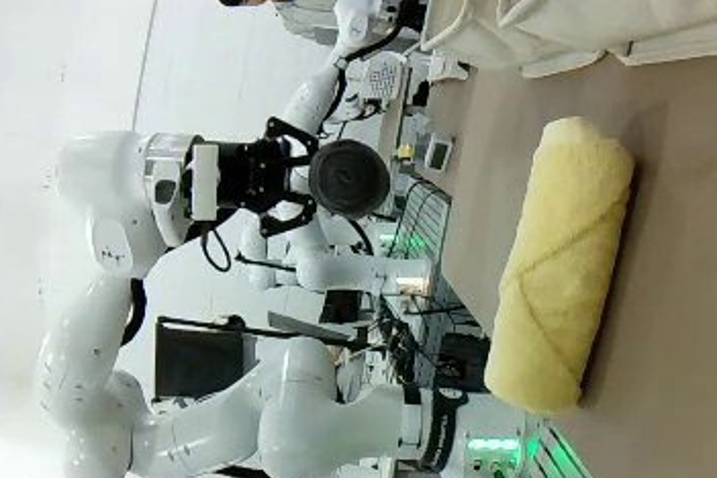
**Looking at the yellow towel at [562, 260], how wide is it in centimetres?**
8.3

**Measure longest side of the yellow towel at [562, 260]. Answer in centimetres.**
22.7

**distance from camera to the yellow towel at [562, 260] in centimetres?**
54.5

